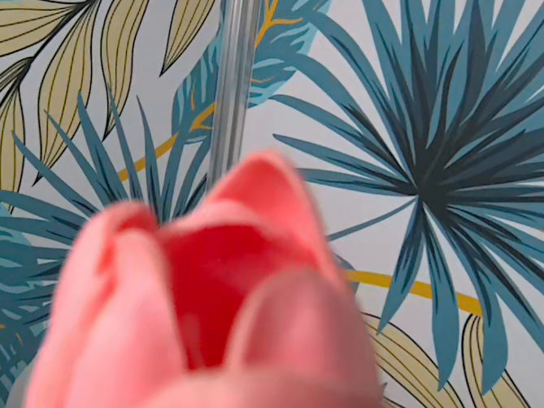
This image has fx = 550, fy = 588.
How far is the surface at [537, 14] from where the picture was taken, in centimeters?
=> 53.6 cm from the camera.
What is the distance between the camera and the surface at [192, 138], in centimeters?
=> I'd estimate 78.8 cm.
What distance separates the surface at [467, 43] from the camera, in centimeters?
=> Somewhere near 58.0 cm.
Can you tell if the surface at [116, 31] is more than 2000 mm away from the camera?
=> no
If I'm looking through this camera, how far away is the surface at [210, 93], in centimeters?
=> It's 78.4 cm away.
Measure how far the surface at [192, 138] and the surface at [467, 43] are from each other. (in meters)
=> Just about 0.376 m.
